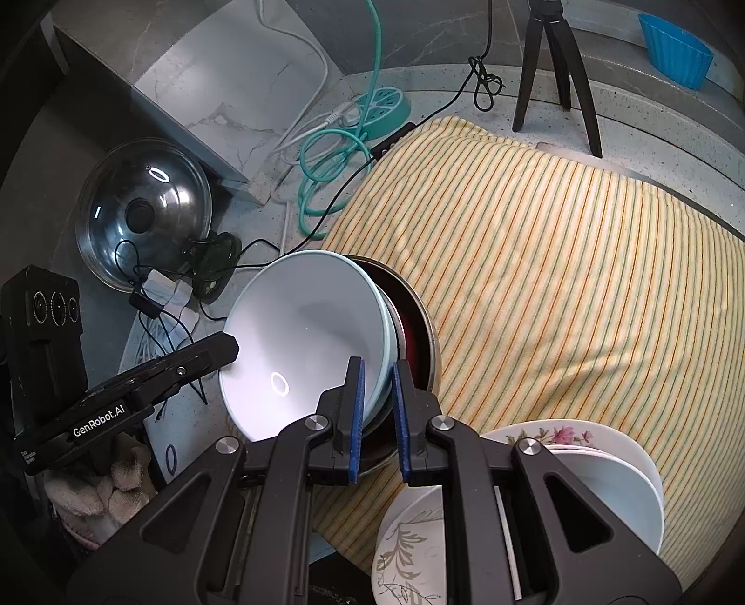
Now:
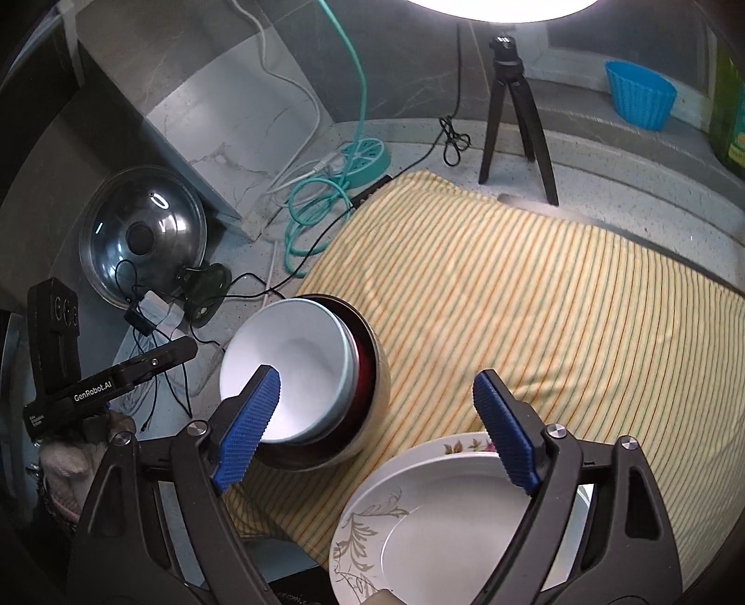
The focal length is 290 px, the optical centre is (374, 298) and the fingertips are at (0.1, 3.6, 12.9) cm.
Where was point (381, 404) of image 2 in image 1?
[435, 383]
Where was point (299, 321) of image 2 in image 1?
[317, 280]
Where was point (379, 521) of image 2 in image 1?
[429, 527]
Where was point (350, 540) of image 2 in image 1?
[395, 549]
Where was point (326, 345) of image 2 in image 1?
[357, 310]
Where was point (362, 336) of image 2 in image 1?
[403, 300]
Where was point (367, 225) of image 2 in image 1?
[393, 176]
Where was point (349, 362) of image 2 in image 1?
[391, 332]
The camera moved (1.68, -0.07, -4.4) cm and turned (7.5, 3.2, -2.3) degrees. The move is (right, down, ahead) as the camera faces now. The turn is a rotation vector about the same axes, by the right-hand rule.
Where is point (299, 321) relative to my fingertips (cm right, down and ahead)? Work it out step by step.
Same point in image 1: (317, 280)
Lens distortion: small
With the camera's turn undone = (317, 280) rotated by (-7.5, -3.2, 2.3) degrees = (300, 315)
Shift in y = 315 − 321 = -6 px, too small to triangulate
Depth ≈ 20.2 cm
Right of the camera ≈ -5.4 cm
Down from the camera ≈ 1.6 cm
Offset = (right, down, depth) − fingertips = (-5.4, 1.6, 20.2) − (0.1, 3.6, 12.9) = (-5.5, -2.0, 7.3) cm
If I closed now, would that point be between the fingertips? no
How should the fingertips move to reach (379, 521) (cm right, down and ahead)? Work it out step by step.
Same point in image 1: (429, 527)
Lens distortion: too large to triangulate
Depth ≈ 15.8 cm
Right of the camera ≈ 0.4 cm
Down from the camera ≈ 15.7 cm
Offset = (right, down, depth) − fingertips = (0.4, 15.7, 15.8) − (0.1, 3.6, 12.9) = (0.3, 12.1, 2.9) cm
If I closed now, would that point be between the fingertips? no
